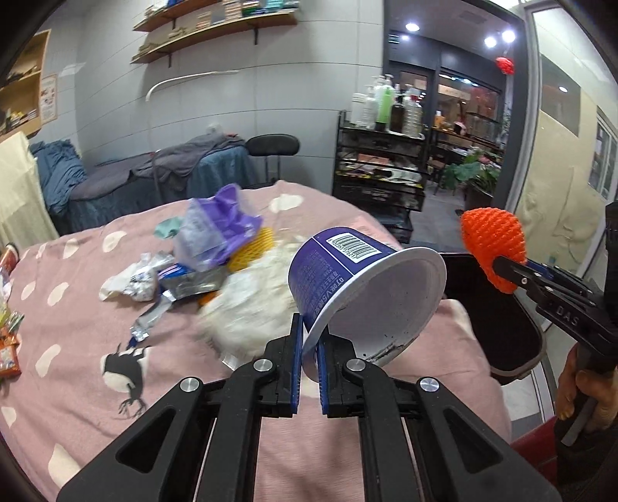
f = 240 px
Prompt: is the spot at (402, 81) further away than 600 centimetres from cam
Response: nope

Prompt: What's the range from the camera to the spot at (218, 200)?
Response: Roughly 29.5 centimetres from the viewpoint.

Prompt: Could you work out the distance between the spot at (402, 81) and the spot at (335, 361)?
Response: ~470.6 centimetres

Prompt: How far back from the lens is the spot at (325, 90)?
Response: I'd estimate 108.1 centimetres.

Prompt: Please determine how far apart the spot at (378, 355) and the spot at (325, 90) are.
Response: Somewhere around 137.5 centimetres.

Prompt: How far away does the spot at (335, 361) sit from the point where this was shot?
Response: Roughly 8.3 centimetres.

